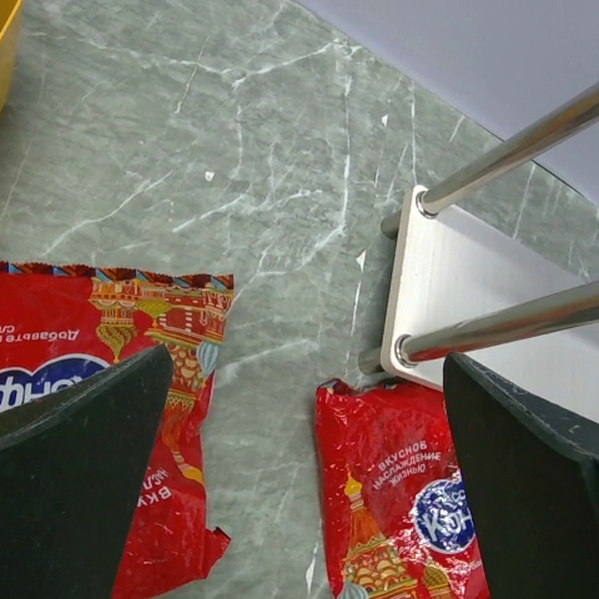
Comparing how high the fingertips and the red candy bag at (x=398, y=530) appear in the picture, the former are higher.
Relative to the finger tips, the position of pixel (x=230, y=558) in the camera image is lower.
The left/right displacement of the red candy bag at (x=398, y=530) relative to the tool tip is 0.071m right.
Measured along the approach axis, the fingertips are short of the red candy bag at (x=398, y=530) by 0.036m.
